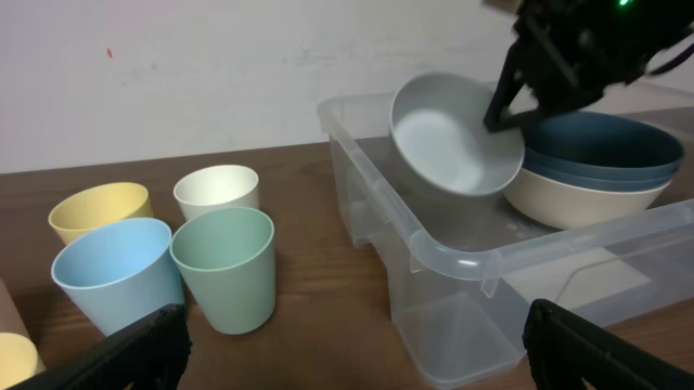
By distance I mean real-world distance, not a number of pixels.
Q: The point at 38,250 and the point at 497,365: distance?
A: approx. 47.7 cm
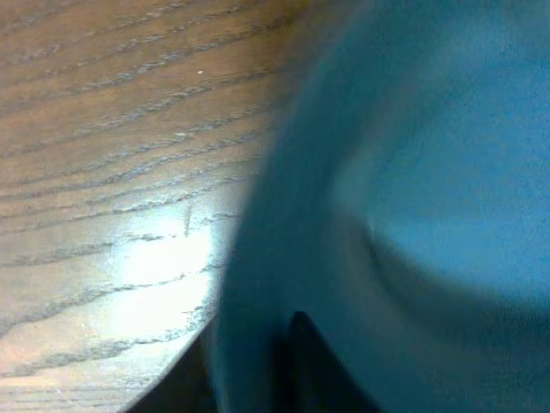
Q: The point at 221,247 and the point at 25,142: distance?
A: approx. 7.2 cm
